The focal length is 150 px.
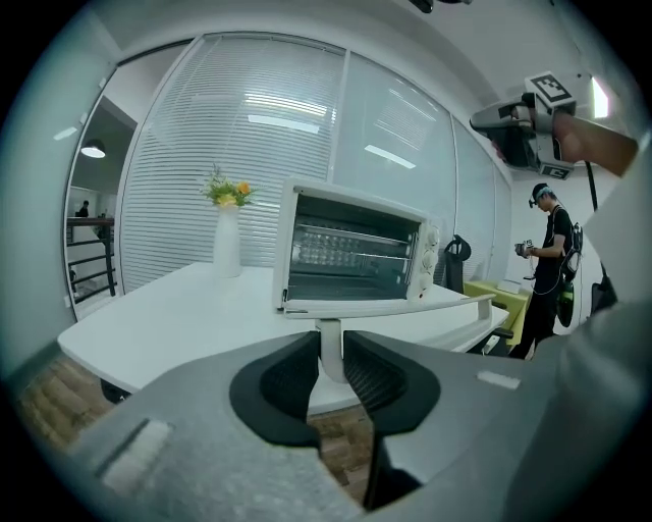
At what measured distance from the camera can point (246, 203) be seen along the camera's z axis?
1.518ft

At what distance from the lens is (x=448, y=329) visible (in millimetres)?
285

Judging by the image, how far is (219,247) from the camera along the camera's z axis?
43.5 cm

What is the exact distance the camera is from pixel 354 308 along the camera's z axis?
326 mm

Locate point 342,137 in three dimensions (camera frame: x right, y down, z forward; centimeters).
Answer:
(7.7, -63.5, 67.4)

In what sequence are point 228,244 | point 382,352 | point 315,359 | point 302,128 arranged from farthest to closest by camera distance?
point 302,128 > point 228,244 > point 315,359 > point 382,352

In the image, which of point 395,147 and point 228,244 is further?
point 395,147

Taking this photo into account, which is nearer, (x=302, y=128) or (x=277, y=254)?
(x=277, y=254)

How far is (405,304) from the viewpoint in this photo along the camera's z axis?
1.248 feet

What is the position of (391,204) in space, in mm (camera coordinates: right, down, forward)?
(141, -121, 315)

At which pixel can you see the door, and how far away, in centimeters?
[377,304], 35.7 centimeters

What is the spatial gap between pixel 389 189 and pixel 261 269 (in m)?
0.797

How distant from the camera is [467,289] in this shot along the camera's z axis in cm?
112.6

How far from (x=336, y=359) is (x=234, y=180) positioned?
29.95 inches

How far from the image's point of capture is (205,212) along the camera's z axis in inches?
22.01

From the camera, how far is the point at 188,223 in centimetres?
54.1

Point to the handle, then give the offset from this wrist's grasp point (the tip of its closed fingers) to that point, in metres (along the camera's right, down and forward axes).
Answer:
[329, 342], offset (-0.007, 0.006, -0.008)

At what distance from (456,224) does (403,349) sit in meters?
1.425

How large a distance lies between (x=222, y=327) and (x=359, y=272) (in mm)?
465
